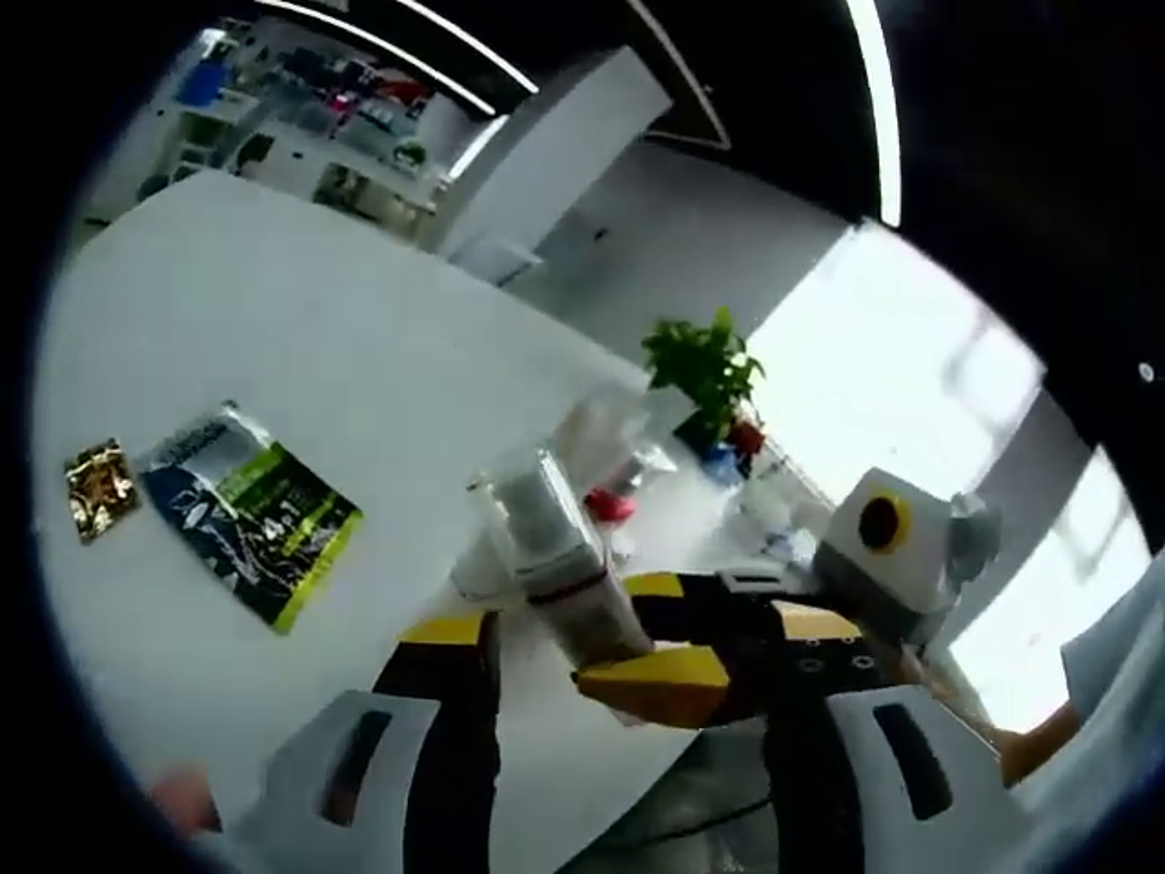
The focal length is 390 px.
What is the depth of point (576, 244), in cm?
308.2
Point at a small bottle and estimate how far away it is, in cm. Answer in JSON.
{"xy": [548, 541], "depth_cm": 10.4}
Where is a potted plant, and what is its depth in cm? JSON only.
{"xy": [705, 363], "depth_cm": 101.4}
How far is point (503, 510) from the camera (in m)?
0.104
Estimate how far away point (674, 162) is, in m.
2.761
